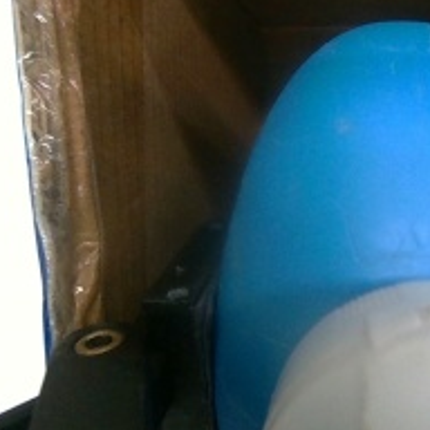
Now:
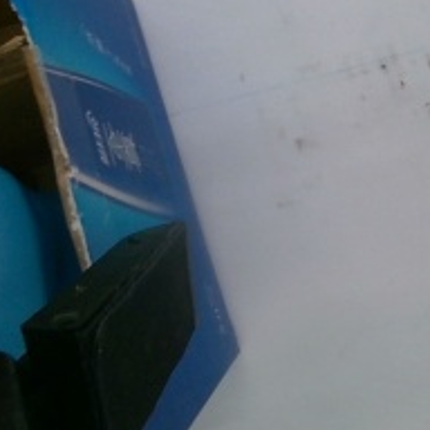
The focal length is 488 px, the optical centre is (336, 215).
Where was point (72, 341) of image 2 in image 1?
on the gripper
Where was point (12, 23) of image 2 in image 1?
out of view
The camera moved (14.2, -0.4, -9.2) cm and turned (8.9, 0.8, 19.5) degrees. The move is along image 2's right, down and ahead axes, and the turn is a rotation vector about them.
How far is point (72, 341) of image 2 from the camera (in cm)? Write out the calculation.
Same point in image 1: it moves with the camera, so can't triangulate
Depth ≈ 6.2 cm
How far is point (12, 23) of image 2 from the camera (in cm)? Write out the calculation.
Same point in image 1: out of view, so can't triangulate
Depth ≈ 31.2 cm
